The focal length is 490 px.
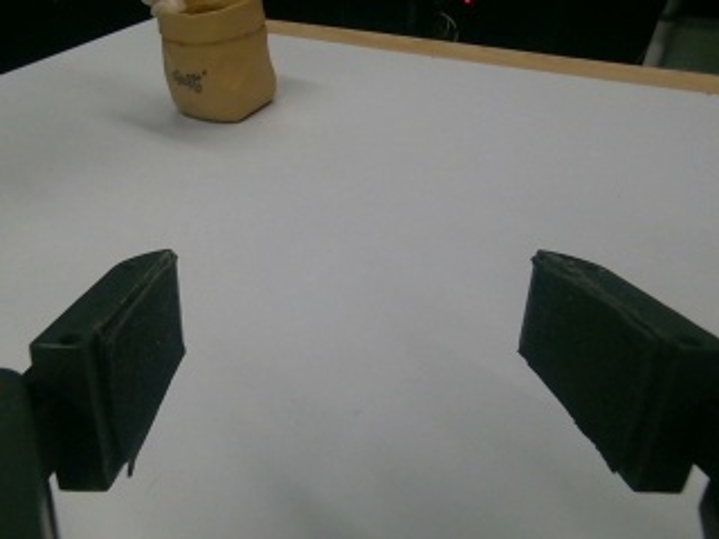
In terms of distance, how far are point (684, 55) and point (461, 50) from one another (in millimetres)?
1269

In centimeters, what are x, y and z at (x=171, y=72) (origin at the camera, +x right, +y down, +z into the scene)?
(-13.7, -14.4, 34.4)

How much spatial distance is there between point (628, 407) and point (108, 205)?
286 millimetres

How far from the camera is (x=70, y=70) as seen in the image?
0.467 meters

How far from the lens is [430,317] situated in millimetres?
202

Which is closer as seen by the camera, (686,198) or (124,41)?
(686,198)

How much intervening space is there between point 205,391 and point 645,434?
0.483 feet

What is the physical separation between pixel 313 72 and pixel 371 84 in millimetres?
62

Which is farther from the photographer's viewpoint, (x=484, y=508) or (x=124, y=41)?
(x=124, y=41)

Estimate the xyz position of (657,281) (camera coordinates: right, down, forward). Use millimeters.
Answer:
(121, 5, 212)

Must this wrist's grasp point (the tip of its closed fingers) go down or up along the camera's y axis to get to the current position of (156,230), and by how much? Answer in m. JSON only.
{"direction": "up", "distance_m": 0.028}

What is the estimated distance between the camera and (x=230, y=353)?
191 millimetres

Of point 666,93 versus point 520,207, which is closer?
point 520,207

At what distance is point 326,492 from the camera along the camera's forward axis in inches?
5.87

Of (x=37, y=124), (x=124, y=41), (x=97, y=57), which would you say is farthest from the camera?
(x=124, y=41)

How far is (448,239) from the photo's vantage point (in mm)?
240

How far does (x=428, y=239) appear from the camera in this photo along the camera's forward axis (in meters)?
0.241

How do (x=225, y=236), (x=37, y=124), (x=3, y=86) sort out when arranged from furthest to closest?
(x=3, y=86), (x=37, y=124), (x=225, y=236)

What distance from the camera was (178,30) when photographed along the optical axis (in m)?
0.314

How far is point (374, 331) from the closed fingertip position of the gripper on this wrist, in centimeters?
8.7

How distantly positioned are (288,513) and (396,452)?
3.8 centimetres

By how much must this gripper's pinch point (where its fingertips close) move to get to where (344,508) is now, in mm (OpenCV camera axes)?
(-3, 65, 33)

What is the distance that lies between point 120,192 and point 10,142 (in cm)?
14.5

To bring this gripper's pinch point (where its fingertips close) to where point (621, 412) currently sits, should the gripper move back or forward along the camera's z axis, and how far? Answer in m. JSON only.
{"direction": "back", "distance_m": 0.041}

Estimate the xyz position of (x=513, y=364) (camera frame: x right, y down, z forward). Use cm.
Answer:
(5.5, 3.5, 18.3)

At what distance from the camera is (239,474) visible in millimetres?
154

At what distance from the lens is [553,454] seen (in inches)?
6.16
